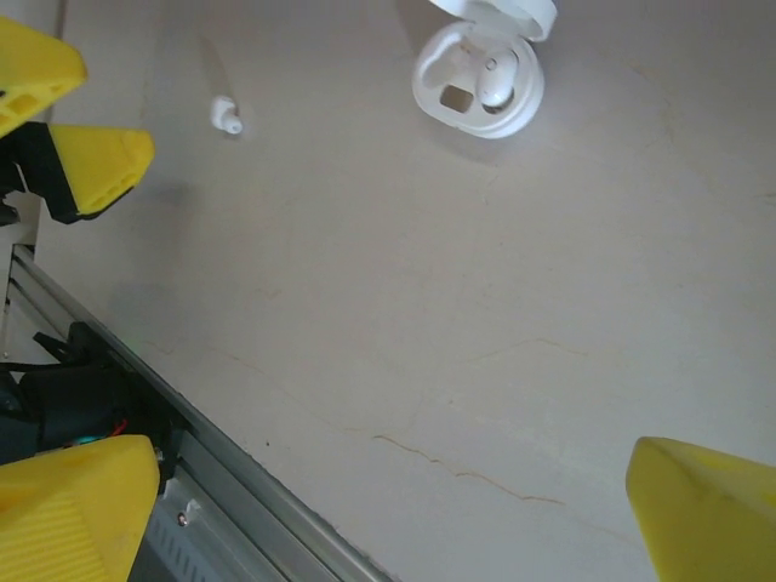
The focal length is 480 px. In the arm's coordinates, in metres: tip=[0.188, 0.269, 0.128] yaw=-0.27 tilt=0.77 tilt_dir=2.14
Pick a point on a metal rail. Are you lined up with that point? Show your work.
Metal rail: pixel (183, 486)
Spot straight below the gripper: (565, 381)
Gap right in the picture ≈ -0.279 m
Gap up in the picture ≈ -0.108 m
Picture right, in the arm's axes = (cos(yaw), sin(yaw)) = (cos(-0.27), sin(-0.27)) = (0.964, -0.267)
Picture up, in the arm's axes = (-sin(yaw), cos(yaw)) = (0.267, 0.964)
Move = gap right × picture right + gap up × picture up = -0.279 × (0.964, -0.267) + (-0.108) × (0.267, 0.964) = (-0.298, -0.030) m
Goal = tip + move = (0.188, 0.269) + (-0.298, -0.030) = (-0.110, 0.239) m
Distance to move = √((-0.298)² + (-0.030)²) = 0.300 m
Lined up (within 0.02 m)? 0.300 ≥ 0.02, so no
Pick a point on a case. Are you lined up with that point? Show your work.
Case: pixel (479, 79)
Spot straight below the gripper: (565, 381)
Gap right in the picture ≈ -0.025 m
Gap up in the picture ≈ 0.120 m
Picture right, in the arm's axes = (cos(yaw), sin(yaw)) = (cos(-0.27), sin(-0.27)) = (0.964, -0.267)
Picture up, in the arm's axes = (-sin(yaw), cos(yaw)) = (0.267, 0.964)
Move = gap right × picture right + gap up × picture up = -0.025 × (0.964, -0.267) + 0.120 × (0.267, 0.964) = (0.008, 0.122) m
Goal = tip + move = (0.188, 0.269) + (0.008, 0.122) = (0.196, 0.391) m
Distance to move = √(0.008² + 0.122²) = 0.122 m
Lined up (within 0.02 m)? 0.122 ≥ 0.02, so no
